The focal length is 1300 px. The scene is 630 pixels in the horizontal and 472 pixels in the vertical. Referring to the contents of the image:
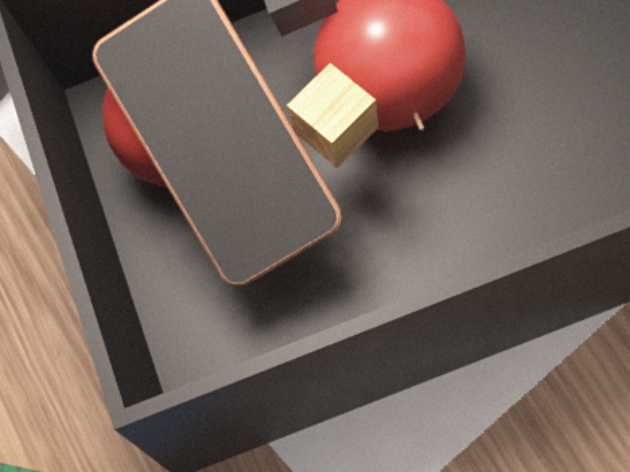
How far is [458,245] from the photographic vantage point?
719 mm

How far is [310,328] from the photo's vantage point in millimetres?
714

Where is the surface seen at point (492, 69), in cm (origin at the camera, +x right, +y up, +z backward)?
(10.2, 9.6, -75.5)

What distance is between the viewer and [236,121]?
0.67 metres

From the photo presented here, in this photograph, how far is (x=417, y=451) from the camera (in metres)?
0.68

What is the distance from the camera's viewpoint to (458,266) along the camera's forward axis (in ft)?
2.35

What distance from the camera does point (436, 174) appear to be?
737mm

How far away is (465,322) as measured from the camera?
0.63 m

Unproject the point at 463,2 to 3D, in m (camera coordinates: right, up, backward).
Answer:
(0.088, 0.138, -0.774)

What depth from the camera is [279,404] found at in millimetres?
641

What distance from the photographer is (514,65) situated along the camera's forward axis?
75.4 centimetres

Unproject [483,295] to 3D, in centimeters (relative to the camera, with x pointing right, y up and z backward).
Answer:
(7.8, -2.7, -60.0)
